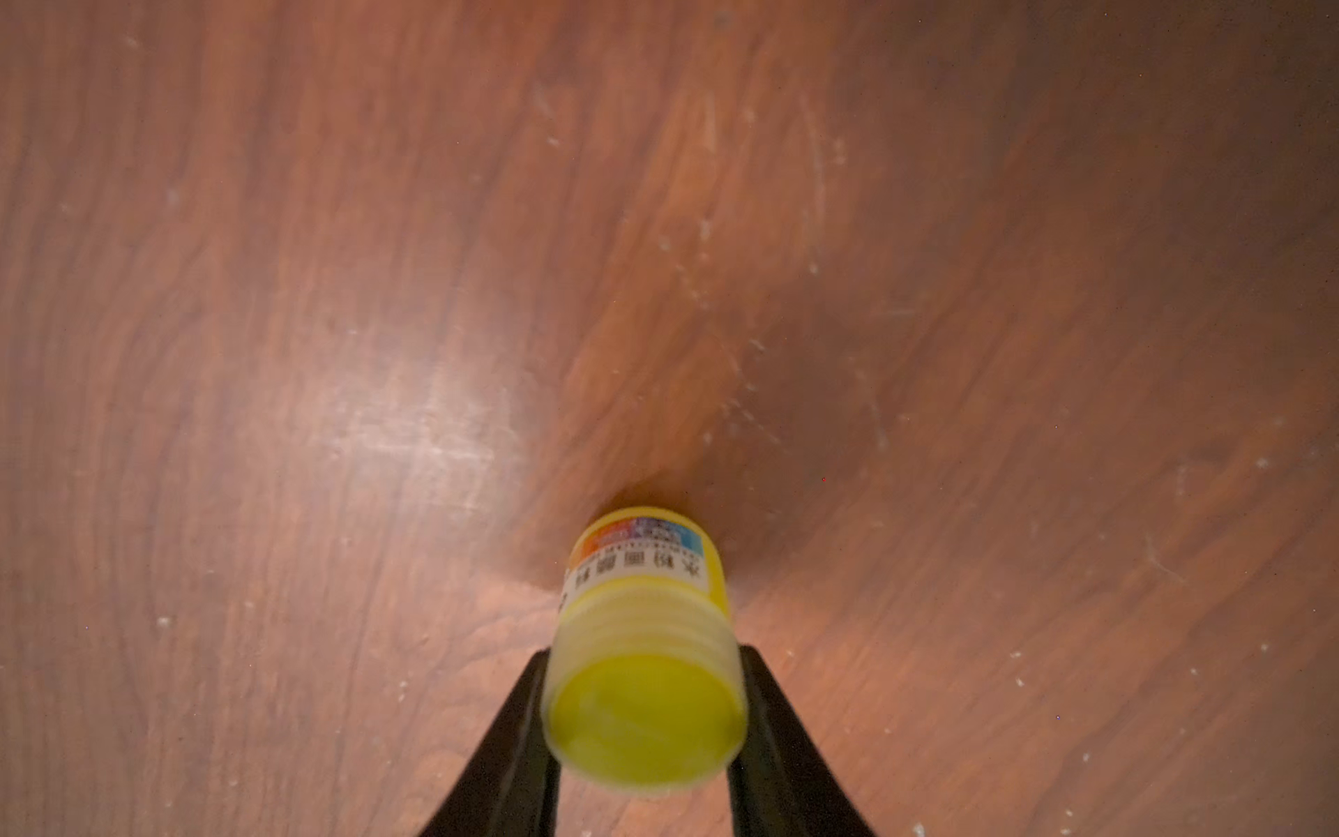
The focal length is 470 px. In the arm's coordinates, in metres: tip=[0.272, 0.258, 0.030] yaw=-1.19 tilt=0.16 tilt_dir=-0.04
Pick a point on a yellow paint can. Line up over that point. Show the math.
Yellow paint can: at (646, 651)
Going straight down, the gripper lands at: (653, 681)
Offset right in the image ~ -0.002 m
Offset up in the image ~ 0.025 m
Image right, in the arm's axes = (cos(yaw), sin(yaw)) = (cos(-1.19), sin(-1.19)) = (0.372, -0.928)
Image up, in the arm's axes = (-sin(yaw), cos(yaw)) = (0.928, 0.372)
Move = offset right * image right + offset up * image up = -0.002 * (0.372, -0.928) + 0.025 * (0.928, 0.372) = (0.022, 0.011) m
New position = tip + move = (0.272, 0.258) + (0.022, 0.011) = (0.294, 0.269) m
Length of the move = sqrt(0.022**2 + 0.011**2) = 0.025 m
Lined up to begin with (within 0.02 m)? 0.025 >= 0.02, so no
